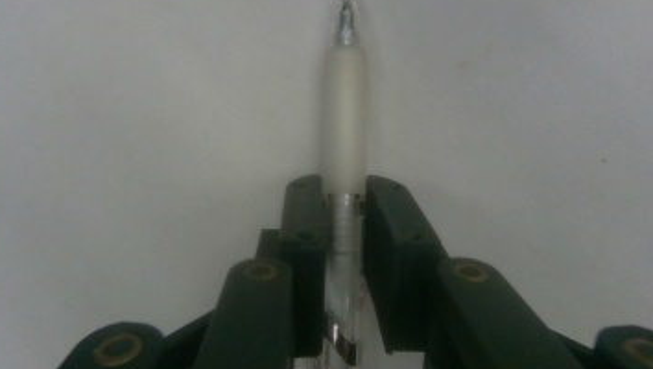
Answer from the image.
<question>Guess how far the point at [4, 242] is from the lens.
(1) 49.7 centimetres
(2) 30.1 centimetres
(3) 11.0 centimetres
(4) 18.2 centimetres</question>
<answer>3</answer>
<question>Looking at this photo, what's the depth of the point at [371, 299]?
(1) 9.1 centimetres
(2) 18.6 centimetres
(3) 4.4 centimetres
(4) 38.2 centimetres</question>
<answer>1</answer>
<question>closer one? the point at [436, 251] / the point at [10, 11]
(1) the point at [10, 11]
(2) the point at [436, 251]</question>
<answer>2</answer>
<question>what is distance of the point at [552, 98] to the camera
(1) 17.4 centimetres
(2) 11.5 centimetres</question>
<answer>2</answer>
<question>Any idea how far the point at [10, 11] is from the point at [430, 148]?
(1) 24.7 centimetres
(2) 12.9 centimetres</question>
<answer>2</answer>
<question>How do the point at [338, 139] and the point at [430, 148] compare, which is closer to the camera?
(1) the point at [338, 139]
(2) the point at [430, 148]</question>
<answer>1</answer>
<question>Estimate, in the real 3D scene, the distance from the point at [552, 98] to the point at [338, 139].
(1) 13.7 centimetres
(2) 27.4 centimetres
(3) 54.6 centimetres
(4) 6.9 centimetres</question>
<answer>4</answer>
